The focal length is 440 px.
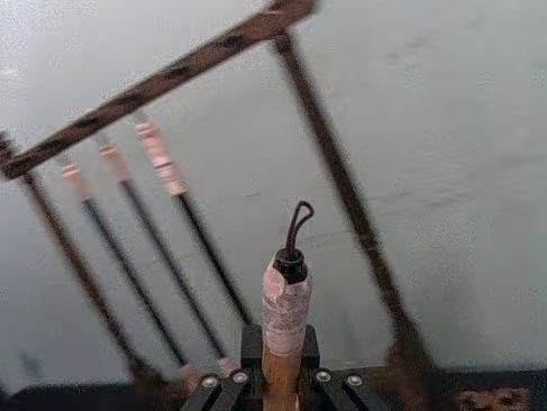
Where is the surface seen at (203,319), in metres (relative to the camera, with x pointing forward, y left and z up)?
(0.333, 0.053, -0.086)

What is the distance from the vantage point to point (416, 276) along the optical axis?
1.291ft

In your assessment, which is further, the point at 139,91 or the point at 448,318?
the point at 448,318

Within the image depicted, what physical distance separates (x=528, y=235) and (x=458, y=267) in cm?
5.9

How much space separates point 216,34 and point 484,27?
0.665ft

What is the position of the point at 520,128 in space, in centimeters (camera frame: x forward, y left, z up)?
(30.8, -17.0, 5.3)

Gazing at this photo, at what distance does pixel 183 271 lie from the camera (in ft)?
1.680

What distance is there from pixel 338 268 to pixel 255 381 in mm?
292

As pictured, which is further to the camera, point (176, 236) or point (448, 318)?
point (176, 236)

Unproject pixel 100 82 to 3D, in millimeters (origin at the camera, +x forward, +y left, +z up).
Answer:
(436, 174, 124)

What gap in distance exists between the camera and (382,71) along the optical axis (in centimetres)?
32.6

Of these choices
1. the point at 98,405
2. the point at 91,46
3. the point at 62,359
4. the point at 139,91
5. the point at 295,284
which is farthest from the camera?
the point at 62,359

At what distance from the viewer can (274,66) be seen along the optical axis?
35.7 cm

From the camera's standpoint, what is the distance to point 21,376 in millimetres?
828

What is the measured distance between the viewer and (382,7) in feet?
1.006

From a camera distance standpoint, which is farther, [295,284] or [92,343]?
[92,343]

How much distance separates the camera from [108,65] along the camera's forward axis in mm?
423

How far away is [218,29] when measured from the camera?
36.3 centimetres

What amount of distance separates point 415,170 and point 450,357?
0.189 metres

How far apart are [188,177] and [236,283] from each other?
129mm

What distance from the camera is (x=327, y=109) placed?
1.167 feet

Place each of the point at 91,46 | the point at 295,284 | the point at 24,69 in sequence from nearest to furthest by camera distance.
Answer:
the point at 295,284 → the point at 91,46 → the point at 24,69

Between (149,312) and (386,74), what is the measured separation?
0.255m
